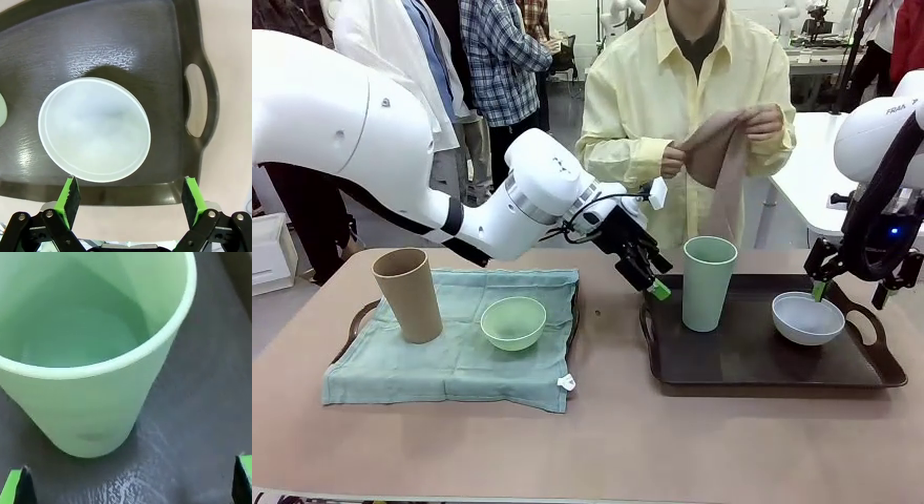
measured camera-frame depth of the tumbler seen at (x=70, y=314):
0.21 meters
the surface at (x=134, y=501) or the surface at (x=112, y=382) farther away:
the surface at (x=134, y=501)
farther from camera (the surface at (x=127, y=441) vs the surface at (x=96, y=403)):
the surface at (x=127, y=441)
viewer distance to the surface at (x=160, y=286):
0.15 meters
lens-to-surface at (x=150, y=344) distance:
0.11 meters
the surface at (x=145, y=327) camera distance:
0.19 meters
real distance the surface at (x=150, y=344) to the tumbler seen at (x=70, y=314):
0.11 meters
